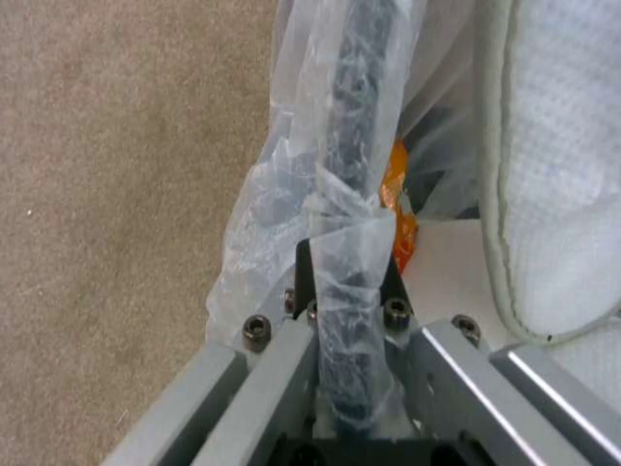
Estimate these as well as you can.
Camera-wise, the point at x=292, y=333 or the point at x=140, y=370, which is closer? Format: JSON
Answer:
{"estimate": "point at x=292, y=333"}
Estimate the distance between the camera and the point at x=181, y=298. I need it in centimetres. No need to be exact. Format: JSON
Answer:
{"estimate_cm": 32}
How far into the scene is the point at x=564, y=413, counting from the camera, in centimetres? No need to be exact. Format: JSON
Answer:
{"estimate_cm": 7}
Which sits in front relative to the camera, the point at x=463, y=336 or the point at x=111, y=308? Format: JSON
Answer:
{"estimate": "point at x=463, y=336"}
